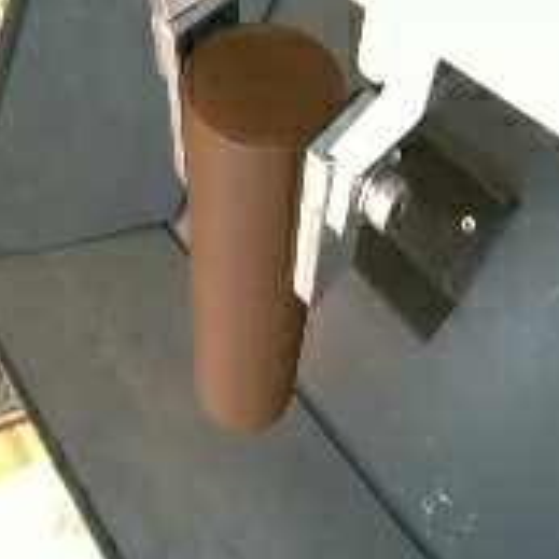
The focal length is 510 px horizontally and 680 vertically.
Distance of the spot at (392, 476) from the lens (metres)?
Maybe 0.470 m.
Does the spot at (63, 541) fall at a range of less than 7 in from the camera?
no
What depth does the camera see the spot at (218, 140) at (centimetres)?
Depth: 11.6 cm.
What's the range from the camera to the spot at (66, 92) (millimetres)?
About 503 mm from the camera.
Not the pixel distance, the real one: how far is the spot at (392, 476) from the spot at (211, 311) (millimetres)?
I'd say 366 mm.
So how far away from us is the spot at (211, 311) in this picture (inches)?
The spot at (211, 311) sits about 6.0 in away.
